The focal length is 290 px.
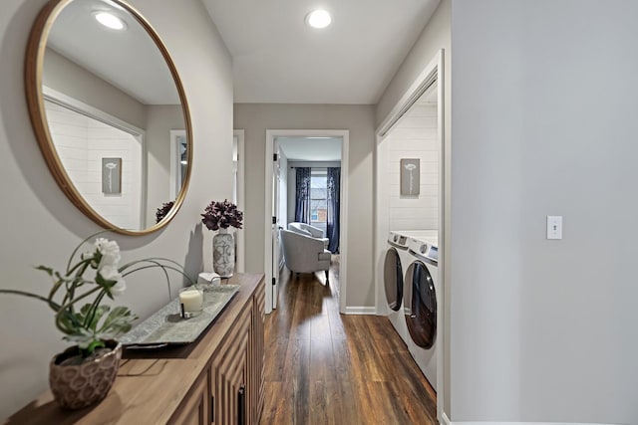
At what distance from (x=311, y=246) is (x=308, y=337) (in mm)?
2085

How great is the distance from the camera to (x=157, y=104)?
1184mm

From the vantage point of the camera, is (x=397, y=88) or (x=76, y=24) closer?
(x=76, y=24)

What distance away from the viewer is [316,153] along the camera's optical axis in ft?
21.8

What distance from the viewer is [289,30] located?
1992 mm

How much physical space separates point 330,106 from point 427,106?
1.11 meters

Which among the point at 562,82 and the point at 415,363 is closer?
the point at 562,82

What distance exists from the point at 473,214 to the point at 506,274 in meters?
0.38

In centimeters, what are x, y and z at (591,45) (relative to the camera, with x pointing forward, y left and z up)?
(157, -150, 92)

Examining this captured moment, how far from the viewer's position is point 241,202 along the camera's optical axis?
3.35 m

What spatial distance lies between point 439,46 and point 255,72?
160cm

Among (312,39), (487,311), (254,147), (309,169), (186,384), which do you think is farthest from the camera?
(309,169)

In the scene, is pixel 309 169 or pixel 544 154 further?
pixel 309 169

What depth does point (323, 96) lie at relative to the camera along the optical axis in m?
3.15

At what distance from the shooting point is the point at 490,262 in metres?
1.56

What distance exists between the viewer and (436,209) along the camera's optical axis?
3.29 m

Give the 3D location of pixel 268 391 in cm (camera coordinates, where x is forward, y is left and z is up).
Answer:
(194, 34, -122)

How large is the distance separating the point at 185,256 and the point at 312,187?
646 centimetres

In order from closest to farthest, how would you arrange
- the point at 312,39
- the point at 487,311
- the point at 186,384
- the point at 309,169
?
the point at 186,384 < the point at 487,311 < the point at 312,39 < the point at 309,169

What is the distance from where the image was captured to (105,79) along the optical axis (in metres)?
0.90

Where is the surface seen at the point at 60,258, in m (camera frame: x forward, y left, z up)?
(0.73, 0.66, -0.12)

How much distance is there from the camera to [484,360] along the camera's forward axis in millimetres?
1546

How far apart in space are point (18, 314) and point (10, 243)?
0.16 meters
